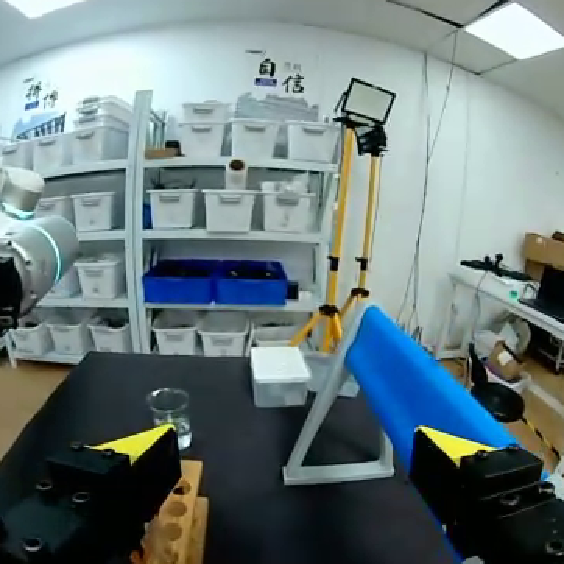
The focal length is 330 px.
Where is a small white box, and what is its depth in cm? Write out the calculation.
Position in the image: (279, 368)
Opposite edges: (253, 377), (309, 377)
Size in the image = 309 - 253 = 56 px
Real size ≈ 10.2 cm
Depth = focal length × real size / size in the image = 330 × 10.2 / 56 = 60.1 cm
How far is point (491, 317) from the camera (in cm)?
278.9
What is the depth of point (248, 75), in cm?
190.3
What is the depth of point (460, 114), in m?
2.20
